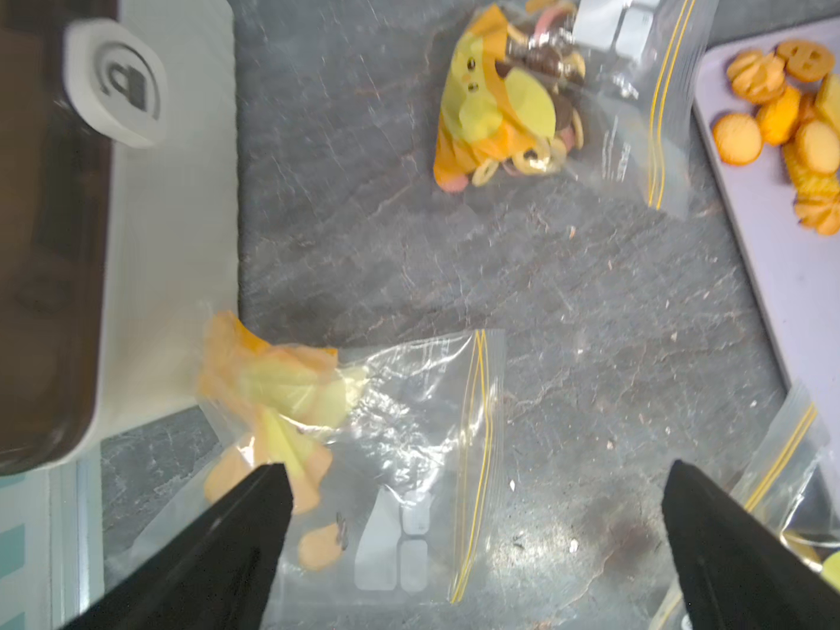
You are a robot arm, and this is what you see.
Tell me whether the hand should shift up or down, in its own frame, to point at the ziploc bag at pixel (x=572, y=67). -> Up
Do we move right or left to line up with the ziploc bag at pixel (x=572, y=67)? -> Right
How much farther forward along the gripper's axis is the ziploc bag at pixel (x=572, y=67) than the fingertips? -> 9.7 in
